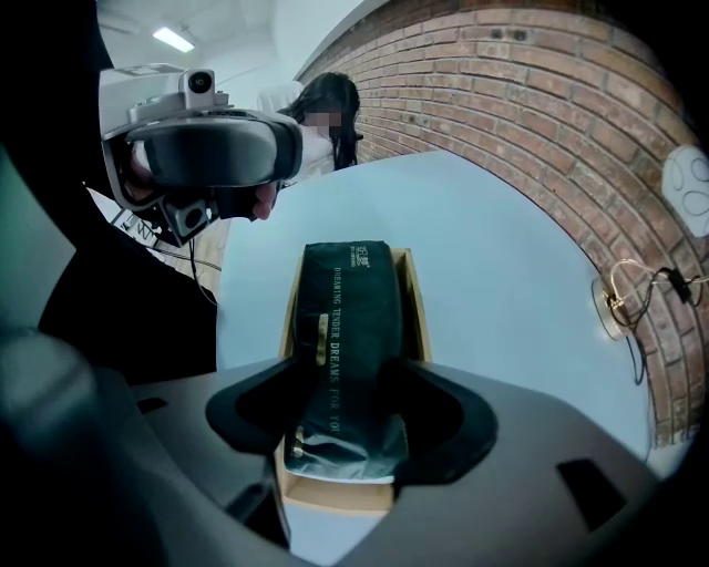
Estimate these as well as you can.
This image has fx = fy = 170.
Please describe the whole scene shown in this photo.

A wide-angle view shows a gripper's jaws on either side of a dark green pack with printed lettering, which sits in an open tray on a pale table. A brick wall curves along the right side, with a cable and a light-coloured fitting near it. At the upper left, a hand holds another device, and a person with dark hair is visible in the background.

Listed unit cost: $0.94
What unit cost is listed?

The listed unit cost is $0.94.

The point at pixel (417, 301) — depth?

5.2 inches

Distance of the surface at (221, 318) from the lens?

9.7 inches

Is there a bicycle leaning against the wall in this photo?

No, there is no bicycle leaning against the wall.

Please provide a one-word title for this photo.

Gripping

